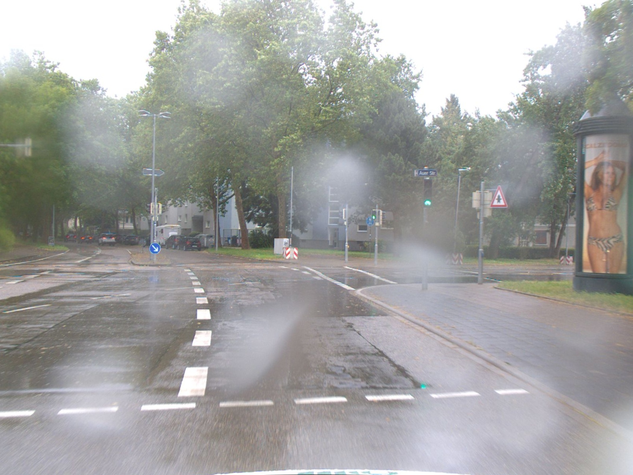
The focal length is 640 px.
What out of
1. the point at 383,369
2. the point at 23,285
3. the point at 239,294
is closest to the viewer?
the point at 383,369

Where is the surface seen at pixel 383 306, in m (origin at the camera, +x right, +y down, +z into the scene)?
(1.49, 1.48, 14.27)

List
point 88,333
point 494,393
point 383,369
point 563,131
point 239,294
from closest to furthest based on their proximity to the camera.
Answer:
point 494,393 < point 383,369 < point 88,333 < point 239,294 < point 563,131

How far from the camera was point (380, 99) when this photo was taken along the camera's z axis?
4965 cm

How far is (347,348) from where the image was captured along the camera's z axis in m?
8.94

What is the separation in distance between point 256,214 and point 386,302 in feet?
209

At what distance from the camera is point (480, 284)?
20.8 m

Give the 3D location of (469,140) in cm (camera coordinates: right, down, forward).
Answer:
(1387, -839, 5801)

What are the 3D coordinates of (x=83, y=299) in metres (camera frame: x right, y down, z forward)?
(-5.61, 1.43, 15.36)

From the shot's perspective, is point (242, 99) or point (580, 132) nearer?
point (580, 132)

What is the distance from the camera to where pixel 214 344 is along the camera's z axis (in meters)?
9.10

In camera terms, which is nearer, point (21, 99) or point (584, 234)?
point (584, 234)

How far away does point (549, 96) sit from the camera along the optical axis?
51348mm

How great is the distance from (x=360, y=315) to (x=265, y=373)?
5.57m

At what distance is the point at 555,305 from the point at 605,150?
4.83 meters

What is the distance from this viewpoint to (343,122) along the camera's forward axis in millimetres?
50629

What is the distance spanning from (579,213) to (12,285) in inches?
640

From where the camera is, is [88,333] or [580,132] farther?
[580,132]

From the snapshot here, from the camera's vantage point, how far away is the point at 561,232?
69600mm

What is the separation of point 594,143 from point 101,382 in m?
14.2

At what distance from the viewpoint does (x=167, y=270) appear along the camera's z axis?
117ft

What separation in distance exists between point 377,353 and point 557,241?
190 feet

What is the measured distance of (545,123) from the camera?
50477 mm
